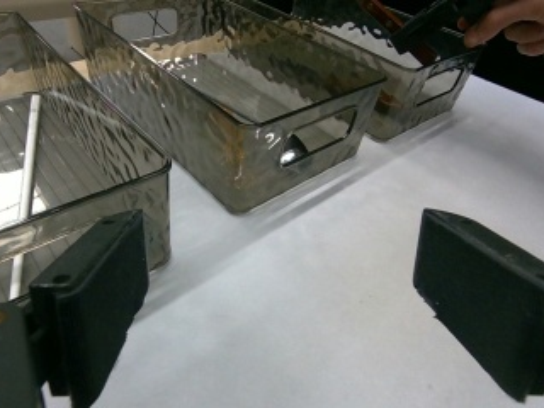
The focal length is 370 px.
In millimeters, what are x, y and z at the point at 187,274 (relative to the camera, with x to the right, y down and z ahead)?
(-52, 44, 226)

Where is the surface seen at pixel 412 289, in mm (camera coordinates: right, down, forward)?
(91, 56, 244)

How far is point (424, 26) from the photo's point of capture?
367mm

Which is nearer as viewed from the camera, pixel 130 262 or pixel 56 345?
pixel 56 345

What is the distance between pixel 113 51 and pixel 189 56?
0.16 m

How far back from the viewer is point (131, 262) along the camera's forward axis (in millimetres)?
86

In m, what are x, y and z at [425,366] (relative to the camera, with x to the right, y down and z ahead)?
(0.085, 0.089, 0.206)

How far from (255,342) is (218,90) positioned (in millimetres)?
288

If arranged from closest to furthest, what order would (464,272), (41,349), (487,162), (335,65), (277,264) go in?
(41,349), (464,272), (277,264), (335,65), (487,162)

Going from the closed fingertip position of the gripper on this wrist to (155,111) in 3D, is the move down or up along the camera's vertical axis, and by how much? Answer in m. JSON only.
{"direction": "up", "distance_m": 0.083}

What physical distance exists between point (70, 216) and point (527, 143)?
45.7 centimetres

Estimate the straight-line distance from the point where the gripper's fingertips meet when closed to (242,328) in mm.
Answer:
113

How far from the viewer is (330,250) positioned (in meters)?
0.26

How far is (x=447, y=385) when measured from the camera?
0.659 feet

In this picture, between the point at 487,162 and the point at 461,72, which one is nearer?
the point at 487,162

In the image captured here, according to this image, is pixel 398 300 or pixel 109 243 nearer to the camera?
pixel 109 243

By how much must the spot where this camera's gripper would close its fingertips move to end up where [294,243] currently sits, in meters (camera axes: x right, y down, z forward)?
(0.012, 0.020, 0.145)

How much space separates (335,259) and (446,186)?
149 mm

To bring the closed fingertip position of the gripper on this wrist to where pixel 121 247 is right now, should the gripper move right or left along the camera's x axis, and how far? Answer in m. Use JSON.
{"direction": "left", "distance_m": 0.037}

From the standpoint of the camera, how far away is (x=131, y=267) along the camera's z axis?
8.5 cm

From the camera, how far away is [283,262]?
24.5 cm

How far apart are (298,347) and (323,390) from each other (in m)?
0.03

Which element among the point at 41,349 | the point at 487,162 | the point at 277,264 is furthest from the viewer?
the point at 487,162

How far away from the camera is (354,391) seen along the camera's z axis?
0.624ft

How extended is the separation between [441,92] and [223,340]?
13.48 inches

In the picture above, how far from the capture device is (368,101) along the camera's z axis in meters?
0.30

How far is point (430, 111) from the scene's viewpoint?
40.9cm
